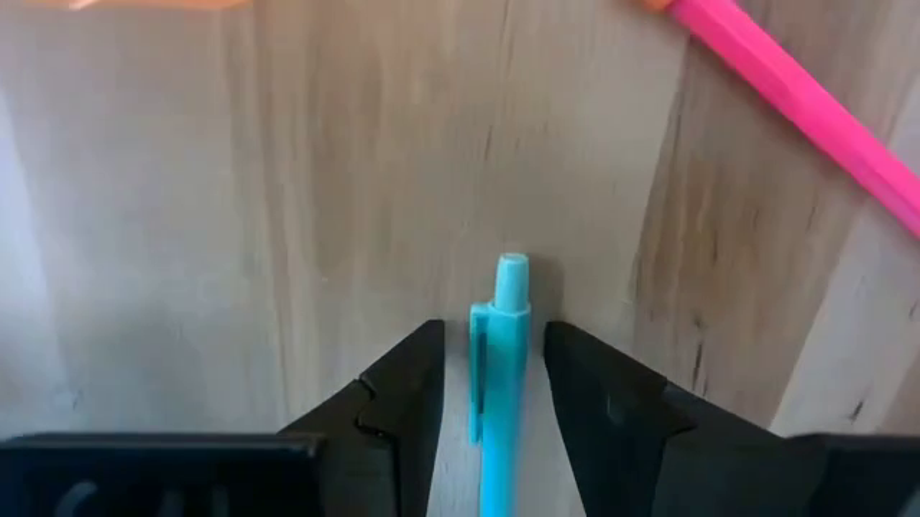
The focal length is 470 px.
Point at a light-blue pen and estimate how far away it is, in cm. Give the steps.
Pixel: (500, 376)
Opposite edges: (469, 384), (523, 384)
Apparent span = 523 − 469 = 54 px
Actual span ≈ 1.2 cm
Distance from the camera = focal length × actual span ÷ apparent span = 470 × 1.2 ÷ 54 = 10.4 cm
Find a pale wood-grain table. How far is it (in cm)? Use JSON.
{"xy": [171, 246], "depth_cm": 10.1}
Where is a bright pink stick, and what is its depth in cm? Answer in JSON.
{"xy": [798, 106], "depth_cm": 8.2}
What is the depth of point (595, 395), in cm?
7.8
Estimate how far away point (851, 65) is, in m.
0.083
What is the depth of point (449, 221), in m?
0.096
